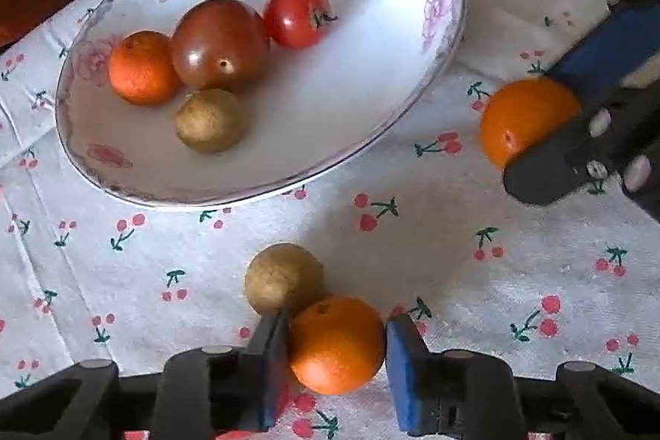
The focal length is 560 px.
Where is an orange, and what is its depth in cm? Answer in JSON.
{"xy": [335, 344], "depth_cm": 14.3}
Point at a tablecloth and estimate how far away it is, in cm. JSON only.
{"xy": [633, 313], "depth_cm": 15.9}
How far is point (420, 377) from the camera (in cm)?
10.9
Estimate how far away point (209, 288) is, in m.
0.197
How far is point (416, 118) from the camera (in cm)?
21.7
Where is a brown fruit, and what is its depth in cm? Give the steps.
Location: (282, 277)
Endpoints: (243, 278), (324, 278)
Size in pixels = 324 - 243 = 81 px
Real size: about 2.6 cm
Distance = focal length * real size / size in pixels = 560 * 2.6 / 81 = 18.0 cm
